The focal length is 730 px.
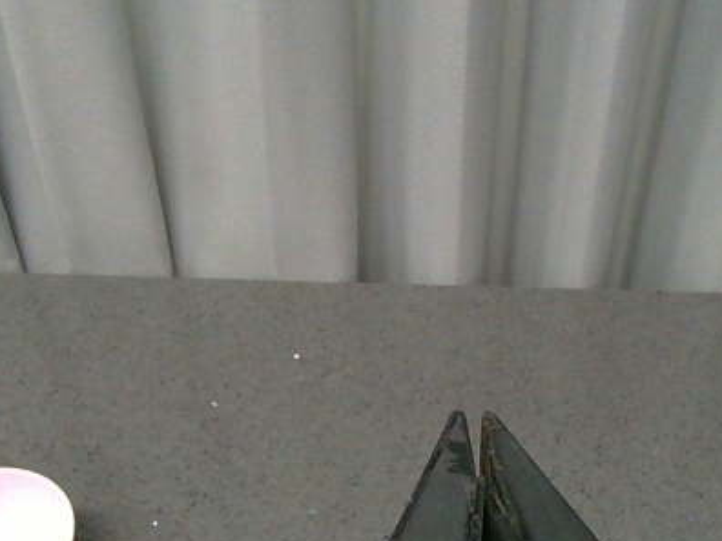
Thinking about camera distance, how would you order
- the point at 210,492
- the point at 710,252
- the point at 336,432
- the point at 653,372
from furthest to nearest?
the point at 710,252 → the point at 653,372 → the point at 336,432 → the point at 210,492

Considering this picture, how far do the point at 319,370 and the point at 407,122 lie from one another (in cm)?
22.2

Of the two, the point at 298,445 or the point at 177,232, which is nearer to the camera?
the point at 298,445

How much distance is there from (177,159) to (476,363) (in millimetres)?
313

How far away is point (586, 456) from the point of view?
0.49 metres

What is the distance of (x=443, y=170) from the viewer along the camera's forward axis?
2.060ft

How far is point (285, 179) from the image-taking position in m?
0.64

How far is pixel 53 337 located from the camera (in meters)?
0.62

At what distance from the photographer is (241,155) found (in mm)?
627

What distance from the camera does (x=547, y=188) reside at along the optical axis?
0.66m

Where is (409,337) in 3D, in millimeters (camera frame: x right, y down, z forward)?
(41, 57, 615)

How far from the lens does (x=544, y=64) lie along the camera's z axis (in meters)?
0.60

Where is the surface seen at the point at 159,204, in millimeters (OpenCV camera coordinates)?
(-183, -60, 672)

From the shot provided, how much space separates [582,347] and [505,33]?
26.8 centimetres

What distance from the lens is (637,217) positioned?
0.69 metres

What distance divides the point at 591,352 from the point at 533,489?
540mm

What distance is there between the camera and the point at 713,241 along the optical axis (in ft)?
2.16

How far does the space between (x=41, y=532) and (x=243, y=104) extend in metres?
0.35

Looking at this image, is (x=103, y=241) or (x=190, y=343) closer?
(x=190, y=343)

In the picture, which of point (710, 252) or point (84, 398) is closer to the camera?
point (84, 398)

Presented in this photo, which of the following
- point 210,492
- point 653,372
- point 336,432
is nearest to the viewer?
point 210,492

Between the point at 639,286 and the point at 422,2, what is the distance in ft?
1.20

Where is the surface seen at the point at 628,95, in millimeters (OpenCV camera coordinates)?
(220, -144, 587)
